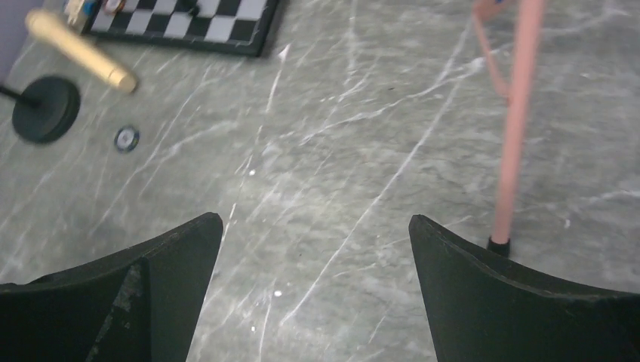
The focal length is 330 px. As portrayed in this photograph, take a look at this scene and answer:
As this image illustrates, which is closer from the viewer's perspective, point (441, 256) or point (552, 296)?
point (552, 296)

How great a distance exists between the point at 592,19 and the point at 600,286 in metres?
0.269

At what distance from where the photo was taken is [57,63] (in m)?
0.533

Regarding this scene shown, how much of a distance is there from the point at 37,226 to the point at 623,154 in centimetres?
71.2

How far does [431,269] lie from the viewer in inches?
4.71

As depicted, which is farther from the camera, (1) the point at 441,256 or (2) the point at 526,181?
(2) the point at 526,181

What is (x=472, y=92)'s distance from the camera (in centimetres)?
35.1

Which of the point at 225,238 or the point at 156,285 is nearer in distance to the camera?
the point at 156,285

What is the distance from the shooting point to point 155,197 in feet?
1.384

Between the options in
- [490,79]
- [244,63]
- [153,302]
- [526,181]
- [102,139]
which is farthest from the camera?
[102,139]

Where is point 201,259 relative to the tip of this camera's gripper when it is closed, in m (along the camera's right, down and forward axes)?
(-0.043, 0.013, -0.021)

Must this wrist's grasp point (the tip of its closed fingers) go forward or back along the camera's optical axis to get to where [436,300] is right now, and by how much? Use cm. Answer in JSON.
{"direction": "back", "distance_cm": 3.5}

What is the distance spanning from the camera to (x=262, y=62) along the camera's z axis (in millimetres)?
430

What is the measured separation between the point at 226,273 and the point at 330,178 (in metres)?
0.161

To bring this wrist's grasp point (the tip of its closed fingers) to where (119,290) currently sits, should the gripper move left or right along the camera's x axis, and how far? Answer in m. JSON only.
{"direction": "left", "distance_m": 0.044}

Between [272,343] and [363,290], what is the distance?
0.364 ft

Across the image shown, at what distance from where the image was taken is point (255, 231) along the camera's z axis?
1.232 feet

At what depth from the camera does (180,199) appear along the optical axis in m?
0.411

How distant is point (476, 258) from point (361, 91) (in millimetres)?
319

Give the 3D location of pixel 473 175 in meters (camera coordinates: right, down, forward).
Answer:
(0.150, -0.004, 0.331)

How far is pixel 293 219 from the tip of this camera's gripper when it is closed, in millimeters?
222

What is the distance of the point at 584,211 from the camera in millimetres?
299

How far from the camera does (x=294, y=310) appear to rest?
34.3cm

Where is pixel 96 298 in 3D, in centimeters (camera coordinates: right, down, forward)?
(-4.9, 2.6, 7.0)

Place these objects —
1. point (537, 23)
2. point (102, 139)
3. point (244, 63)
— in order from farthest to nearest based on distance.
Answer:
point (102, 139), point (244, 63), point (537, 23)

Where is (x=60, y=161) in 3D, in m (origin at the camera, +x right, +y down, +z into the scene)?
(-0.393, -0.027, 0.480)

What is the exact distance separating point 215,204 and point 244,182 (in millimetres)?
45
